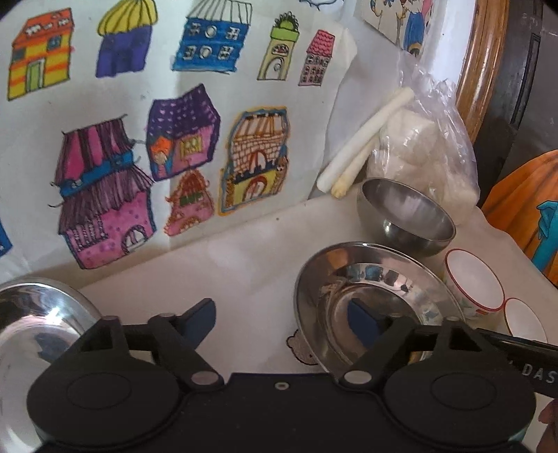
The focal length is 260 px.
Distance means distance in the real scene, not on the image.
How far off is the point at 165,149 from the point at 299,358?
0.174 meters

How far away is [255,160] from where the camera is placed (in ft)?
0.780

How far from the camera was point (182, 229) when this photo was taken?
0.219m

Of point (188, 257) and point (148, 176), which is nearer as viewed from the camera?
point (148, 176)

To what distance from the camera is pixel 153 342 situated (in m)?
0.080

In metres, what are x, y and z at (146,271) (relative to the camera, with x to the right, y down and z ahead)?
(-0.110, 0.026, 0.193)

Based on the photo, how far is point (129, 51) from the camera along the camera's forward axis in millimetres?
103

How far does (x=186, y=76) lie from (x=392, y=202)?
263mm

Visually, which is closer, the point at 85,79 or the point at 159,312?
the point at 85,79

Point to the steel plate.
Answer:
(370, 300)

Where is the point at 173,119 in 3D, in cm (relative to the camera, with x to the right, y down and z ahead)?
(-7.4, -8.4, 15.6)

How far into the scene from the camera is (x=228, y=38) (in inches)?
5.59

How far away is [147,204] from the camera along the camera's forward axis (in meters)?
0.182

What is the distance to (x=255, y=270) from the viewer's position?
0.728 feet

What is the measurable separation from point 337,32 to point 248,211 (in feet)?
0.696

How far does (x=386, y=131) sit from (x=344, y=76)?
109 mm

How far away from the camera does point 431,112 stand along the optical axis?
0.286 m

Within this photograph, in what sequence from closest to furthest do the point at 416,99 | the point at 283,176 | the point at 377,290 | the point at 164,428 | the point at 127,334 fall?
the point at 164,428 → the point at 127,334 → the point at 377,290 → the point at 283,176 → the point at 416,99
